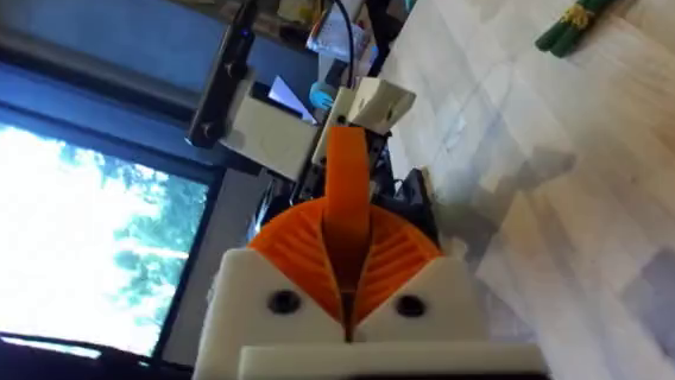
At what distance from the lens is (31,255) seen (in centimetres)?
242.1

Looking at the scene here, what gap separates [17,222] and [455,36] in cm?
276.4

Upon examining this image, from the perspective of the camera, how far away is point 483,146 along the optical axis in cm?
49.9

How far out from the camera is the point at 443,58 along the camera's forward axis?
67.0 centimetres

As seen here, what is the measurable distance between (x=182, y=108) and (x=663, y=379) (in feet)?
11.606

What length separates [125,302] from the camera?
8.166 feet

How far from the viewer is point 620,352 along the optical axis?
27.6cm

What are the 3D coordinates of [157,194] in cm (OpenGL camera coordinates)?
(-124.4, -2.8, -300.4)

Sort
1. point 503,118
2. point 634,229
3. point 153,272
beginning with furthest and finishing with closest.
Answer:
point 153,272 > point 503,118 > point 634,229

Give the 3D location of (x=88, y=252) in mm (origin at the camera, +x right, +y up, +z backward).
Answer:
(-1468, -368, -2567)

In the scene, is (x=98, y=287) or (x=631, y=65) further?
(x=98, y=287)

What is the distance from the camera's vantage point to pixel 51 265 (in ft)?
7.997

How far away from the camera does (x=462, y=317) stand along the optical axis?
0.127 m

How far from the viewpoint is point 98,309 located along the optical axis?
2.404 metres

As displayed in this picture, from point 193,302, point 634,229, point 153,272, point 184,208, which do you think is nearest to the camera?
point 634,229

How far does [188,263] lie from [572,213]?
238.7 centimetres

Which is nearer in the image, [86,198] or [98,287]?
[98,287]

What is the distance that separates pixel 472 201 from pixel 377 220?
1.105ft

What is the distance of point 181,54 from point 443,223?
10.040 ft

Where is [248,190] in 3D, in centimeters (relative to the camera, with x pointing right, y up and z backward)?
(-55.7, -0.3, -273.9)

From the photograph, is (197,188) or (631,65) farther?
(197,188)

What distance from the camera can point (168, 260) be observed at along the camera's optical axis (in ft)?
8.994

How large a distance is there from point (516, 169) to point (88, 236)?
278.2cm
